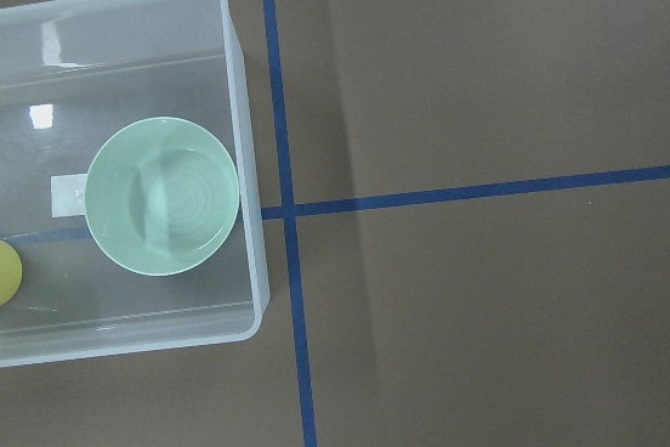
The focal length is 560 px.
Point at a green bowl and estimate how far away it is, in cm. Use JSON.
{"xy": [160, 194], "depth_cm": 47.4}
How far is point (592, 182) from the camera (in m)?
0.453
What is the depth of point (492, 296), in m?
0.449
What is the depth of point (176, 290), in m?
0.466
